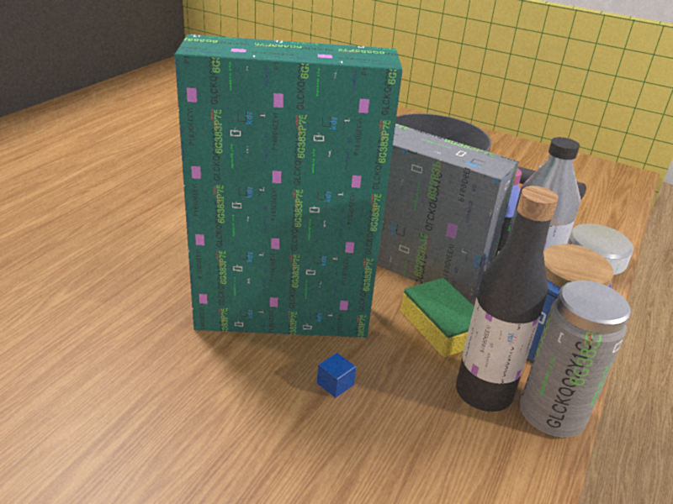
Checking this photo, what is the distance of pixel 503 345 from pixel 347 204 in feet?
0.649

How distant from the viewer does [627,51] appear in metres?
1.074

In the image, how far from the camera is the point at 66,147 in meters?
1.056

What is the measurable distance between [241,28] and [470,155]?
0.864 metres

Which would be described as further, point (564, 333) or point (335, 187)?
point (335, 187)

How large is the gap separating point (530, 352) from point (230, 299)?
0.329 m

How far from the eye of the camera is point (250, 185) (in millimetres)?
607

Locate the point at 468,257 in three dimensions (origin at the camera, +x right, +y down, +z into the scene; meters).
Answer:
(0.156, 0.006, 0.753)

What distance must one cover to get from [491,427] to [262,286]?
271 millimetres

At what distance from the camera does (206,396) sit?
24.79 inches

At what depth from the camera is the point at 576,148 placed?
0.677 m

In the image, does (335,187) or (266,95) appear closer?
(266,95)

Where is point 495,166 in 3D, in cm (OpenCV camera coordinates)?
(17.7, -9.5, 71.1)

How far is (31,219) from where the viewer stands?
2.851ft

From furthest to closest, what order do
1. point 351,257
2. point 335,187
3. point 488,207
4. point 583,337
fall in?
point 488,207 → point 351,257 → point 335,187 → point 583,337

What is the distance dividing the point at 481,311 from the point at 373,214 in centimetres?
13.9

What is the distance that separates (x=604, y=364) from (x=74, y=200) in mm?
728

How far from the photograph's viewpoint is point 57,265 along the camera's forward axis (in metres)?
0.789

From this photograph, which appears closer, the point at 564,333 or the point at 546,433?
the point at 564,333

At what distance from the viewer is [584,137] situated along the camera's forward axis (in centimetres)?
117.3

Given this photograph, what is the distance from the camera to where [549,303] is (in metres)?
0.654

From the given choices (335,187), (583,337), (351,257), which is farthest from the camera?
(351,257)

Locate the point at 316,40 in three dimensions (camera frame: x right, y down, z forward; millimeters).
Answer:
(-41, -442, 1339)
